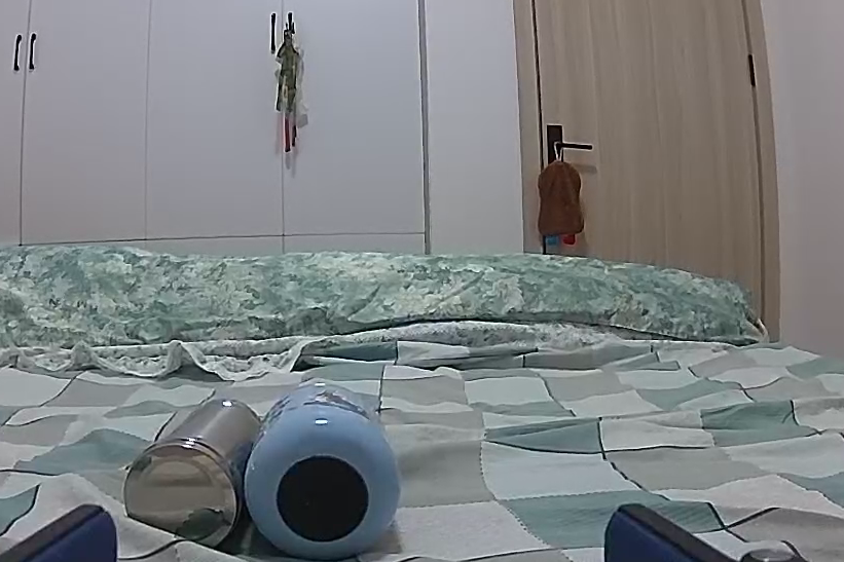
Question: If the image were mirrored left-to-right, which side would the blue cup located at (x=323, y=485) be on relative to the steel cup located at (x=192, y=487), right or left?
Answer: left

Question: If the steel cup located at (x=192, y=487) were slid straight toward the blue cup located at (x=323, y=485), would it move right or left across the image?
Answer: right

